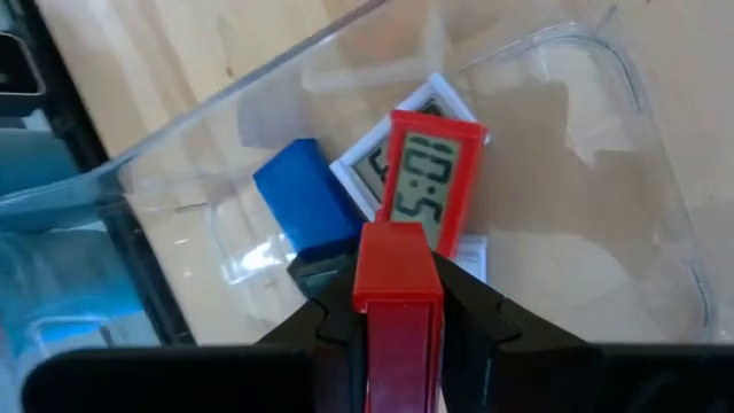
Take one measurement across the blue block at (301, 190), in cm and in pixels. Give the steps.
Actual size: about 5.0 cm
Opposite edges: (279, 154), (333, 241)
Apparent size = sqrt((333 - 279)^2 + (241 - 154)^2) = 102 px
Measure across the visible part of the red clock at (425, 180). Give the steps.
Actual size: about 3.1 cm
Opposite edges: (389, 172), (470, 192)
Apparent size = sqrt((470 - 389)^2 + (192 - 172)^2) = 83 px
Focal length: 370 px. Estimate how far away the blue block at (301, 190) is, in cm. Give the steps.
Distance = focal length * actual size / apparent size = 370 * 5.0 / 102 = 18.1 cm
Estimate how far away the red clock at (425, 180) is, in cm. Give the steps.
Distance = focal length * actual size / apparent size = 370 * 3.1 / 83 = 13.8 cm
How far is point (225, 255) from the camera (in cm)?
23.5
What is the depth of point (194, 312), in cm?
25.8
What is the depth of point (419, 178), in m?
0.14
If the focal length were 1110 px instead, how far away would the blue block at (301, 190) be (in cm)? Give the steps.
Distance = focal length * actual size / apparent size = 1110 * 5.0 / 102 = 54.4 cm
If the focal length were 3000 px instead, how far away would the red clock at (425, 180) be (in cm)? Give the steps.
Distance = focal length * actual size / apparent size = 3000 * 3.1 / 83 = 112.0 cm
